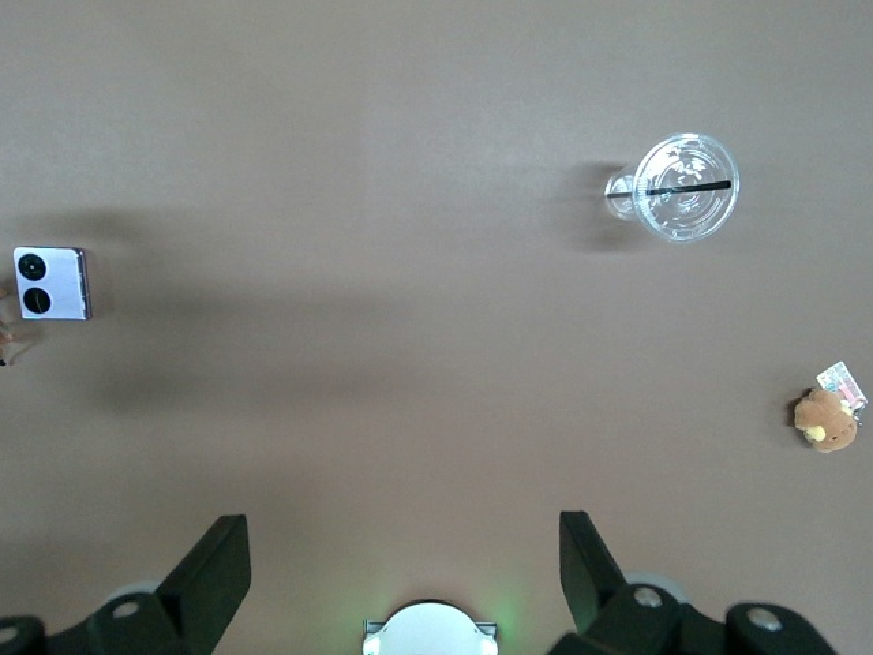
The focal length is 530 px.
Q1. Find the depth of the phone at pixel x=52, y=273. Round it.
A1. approx. 0.61 m

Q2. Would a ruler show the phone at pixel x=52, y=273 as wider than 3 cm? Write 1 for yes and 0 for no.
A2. 1

